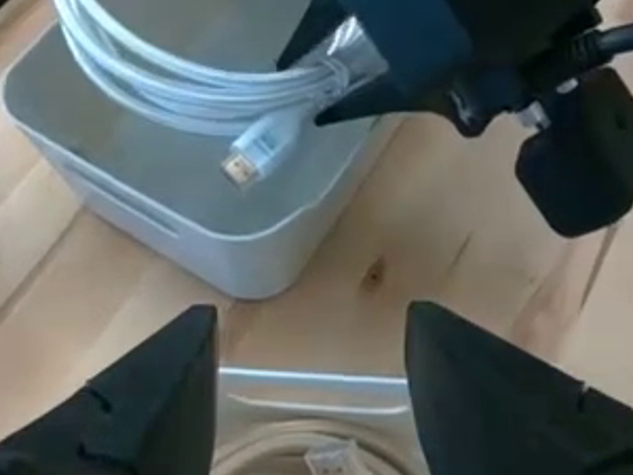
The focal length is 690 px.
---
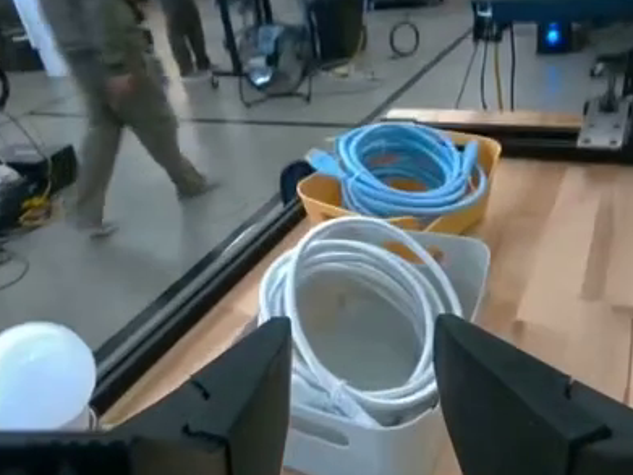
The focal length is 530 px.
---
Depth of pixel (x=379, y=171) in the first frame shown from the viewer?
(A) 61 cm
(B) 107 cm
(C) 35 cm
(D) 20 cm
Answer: (C)
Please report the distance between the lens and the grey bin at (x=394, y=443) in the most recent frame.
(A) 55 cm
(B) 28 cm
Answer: (B)
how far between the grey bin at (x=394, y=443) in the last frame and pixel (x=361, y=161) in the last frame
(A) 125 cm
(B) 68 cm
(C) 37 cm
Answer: (C)
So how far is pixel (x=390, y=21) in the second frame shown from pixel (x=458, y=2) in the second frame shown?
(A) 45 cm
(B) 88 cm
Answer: (B)
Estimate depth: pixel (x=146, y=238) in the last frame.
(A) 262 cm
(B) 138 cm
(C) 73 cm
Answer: (A)
